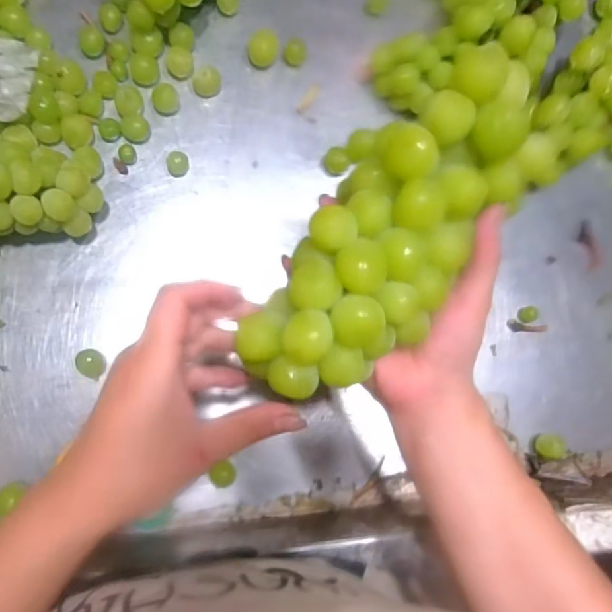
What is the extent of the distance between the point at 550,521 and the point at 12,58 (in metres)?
0.529

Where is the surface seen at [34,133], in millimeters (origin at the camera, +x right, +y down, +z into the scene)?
(-234, -145, 451)

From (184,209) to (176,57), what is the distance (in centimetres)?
12.9

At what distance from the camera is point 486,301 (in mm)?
299

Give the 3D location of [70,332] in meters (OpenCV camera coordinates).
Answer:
(-0.206, 0.025, 0.446)

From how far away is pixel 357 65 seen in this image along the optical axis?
0.522 m

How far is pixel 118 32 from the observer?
48.4 cm

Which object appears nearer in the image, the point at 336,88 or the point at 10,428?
the point at 10,428

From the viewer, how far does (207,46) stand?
500 millimetres

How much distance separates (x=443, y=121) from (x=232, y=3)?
31.9 cm

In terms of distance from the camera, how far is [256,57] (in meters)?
0.499

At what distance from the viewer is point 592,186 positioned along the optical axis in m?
0.546

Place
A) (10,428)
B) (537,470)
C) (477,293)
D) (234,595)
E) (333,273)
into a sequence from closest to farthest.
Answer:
1. (234,595)
2. (333,273)
3. (477,293)
4. (10,428)
5. (537,470)

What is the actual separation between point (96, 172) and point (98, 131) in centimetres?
3.7

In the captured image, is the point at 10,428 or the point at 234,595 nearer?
the point at 234,595

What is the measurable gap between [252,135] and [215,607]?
41.0 centimetres

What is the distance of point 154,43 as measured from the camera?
47.5 centimetres

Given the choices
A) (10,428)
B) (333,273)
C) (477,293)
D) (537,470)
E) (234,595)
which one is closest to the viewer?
(234,595)

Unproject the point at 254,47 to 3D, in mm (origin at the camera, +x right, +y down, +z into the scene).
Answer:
(-49, -231, 495)

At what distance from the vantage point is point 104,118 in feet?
1.525

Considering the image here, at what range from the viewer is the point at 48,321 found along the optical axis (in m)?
0.444

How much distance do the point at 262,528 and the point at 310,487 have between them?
55 millimetres

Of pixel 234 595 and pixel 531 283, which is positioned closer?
pixel 234 595
